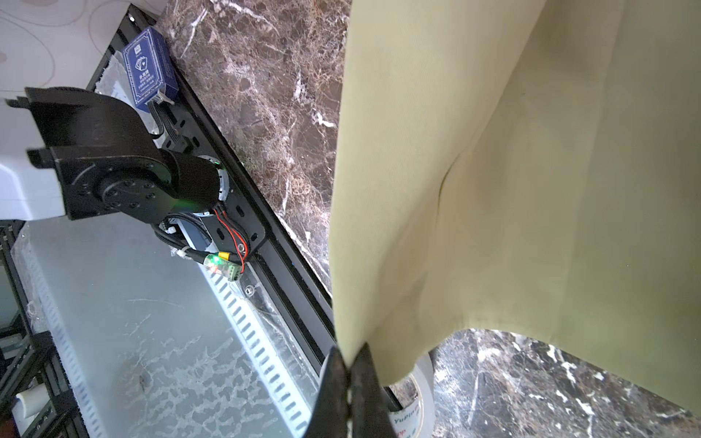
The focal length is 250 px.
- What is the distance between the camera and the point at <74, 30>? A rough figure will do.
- 0.36 metres, roughly.
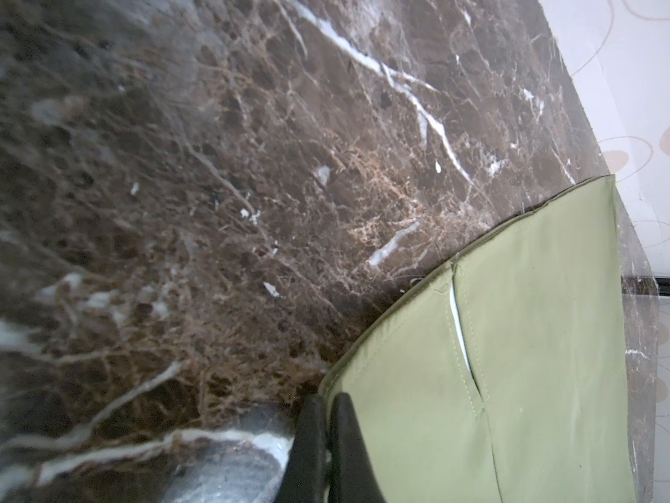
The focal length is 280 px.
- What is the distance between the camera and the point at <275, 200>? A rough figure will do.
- 0.11 metres, roughly.
